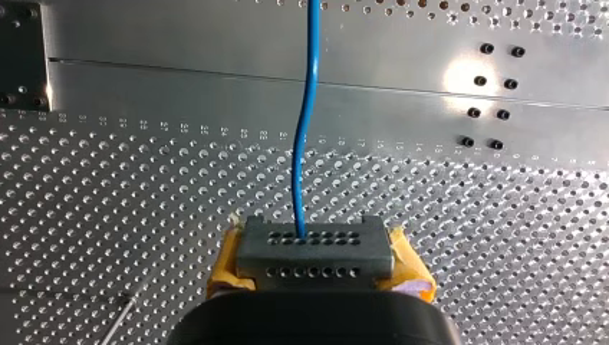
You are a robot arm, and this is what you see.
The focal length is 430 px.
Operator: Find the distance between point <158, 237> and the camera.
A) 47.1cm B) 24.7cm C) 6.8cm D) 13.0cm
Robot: A) 47.1cm
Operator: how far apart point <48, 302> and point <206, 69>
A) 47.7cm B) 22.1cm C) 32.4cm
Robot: C) 32.4cm
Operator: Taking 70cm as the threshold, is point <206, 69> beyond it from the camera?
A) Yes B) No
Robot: B) No
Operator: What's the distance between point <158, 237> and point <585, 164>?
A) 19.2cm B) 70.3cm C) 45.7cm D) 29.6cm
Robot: C) 45.7cm
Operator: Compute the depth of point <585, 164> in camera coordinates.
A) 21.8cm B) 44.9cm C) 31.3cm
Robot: B) 44.9cm
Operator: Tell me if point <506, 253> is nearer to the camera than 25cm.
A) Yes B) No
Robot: B) No
